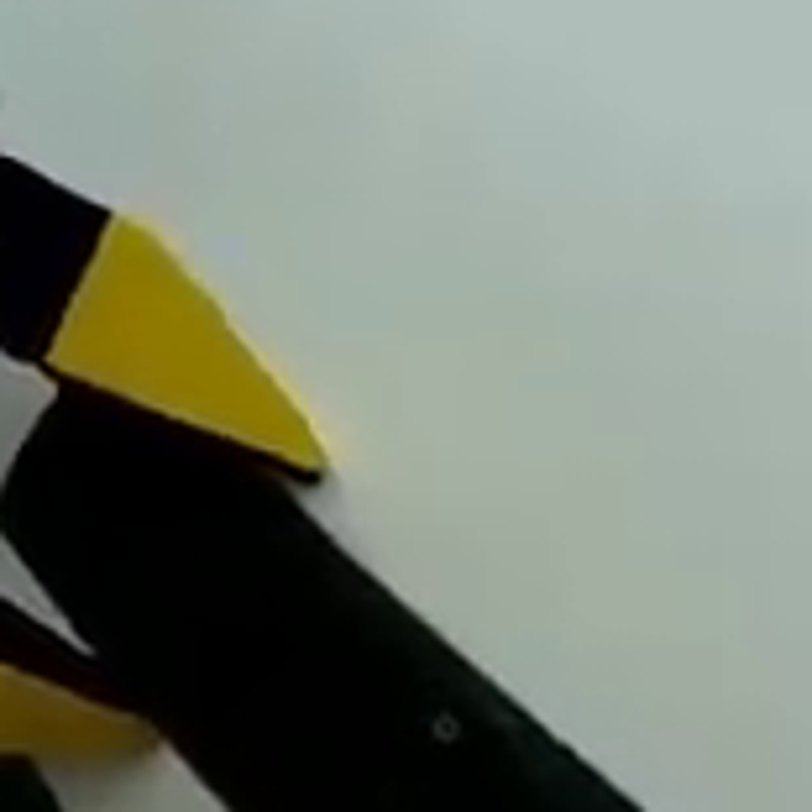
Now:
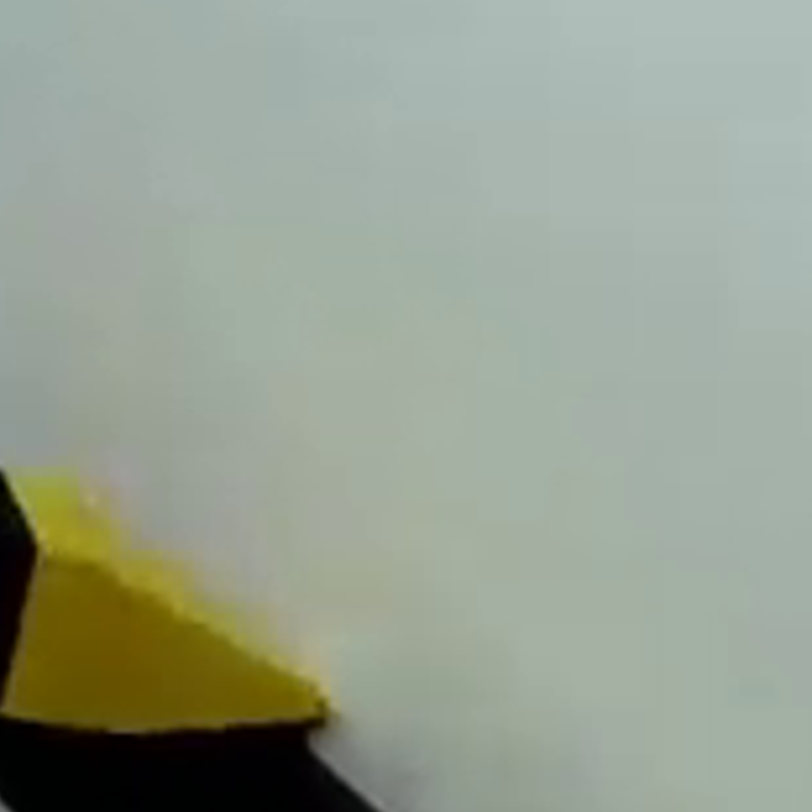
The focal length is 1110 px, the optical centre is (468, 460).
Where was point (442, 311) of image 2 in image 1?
[465, 167]
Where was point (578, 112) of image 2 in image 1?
[592, 22]
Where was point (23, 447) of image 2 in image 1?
hidden
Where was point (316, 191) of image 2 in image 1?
[368, 79]
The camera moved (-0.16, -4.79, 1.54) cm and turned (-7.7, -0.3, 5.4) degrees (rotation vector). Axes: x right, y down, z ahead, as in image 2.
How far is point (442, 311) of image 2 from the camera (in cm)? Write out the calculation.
Same point in image 1: (465, 167)
Lens distortion: small
Corrected for the turn = (465, 167) rotated by (7.7, 0.3, -5.4) degrees = (435, 2)
Parallax in y = 2 - 311 = -309 px
Pixels from centre = 2 - 460 = -458 px
Depth = (focal length * move down - pixels from centre * move ahead) / parallax = (1110 * (-4.79) - (-458) * 1.54) / (-309) = (-5316.9 - (-705.32)) / (-309) = -4611.58 / (-309) = 14.9 cm
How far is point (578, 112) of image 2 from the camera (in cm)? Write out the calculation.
Same point in image 1: (592, 22)
Lens distortion: too large to triangulate
Estimated depth ~ 14.1 cm
